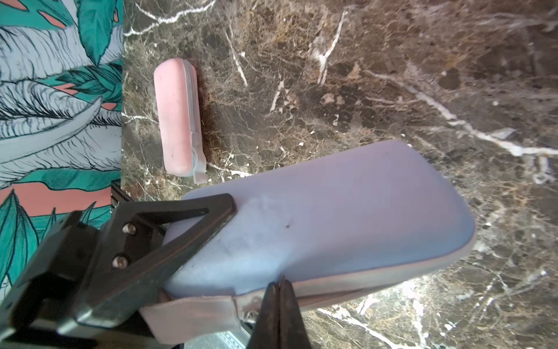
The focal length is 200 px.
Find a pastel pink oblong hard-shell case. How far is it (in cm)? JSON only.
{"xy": [175, 78], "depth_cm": 30.4}
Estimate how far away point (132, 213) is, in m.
0.122
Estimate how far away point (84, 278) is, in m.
0.097
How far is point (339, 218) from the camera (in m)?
0.096
